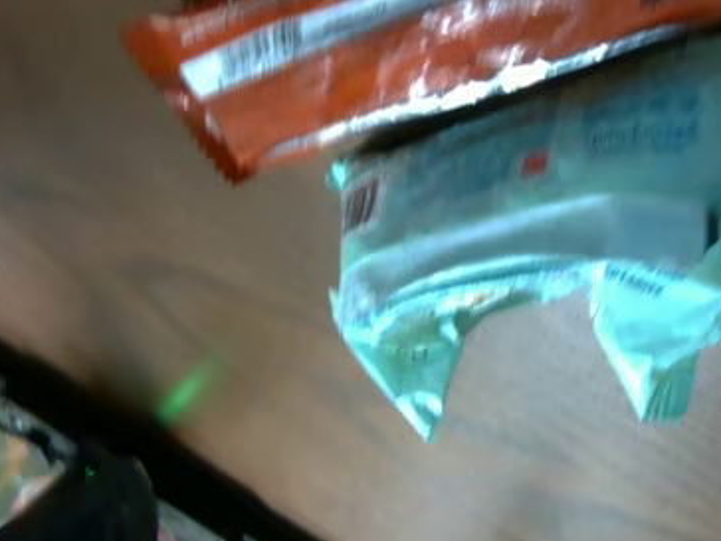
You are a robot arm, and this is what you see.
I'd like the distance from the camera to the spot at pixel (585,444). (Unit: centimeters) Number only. 20.9
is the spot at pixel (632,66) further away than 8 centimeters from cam Yes.
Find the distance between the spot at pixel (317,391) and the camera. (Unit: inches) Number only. 11.3
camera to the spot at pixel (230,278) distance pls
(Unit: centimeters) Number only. 26.9
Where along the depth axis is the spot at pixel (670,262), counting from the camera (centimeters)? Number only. 10.0
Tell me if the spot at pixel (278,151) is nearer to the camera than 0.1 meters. No.
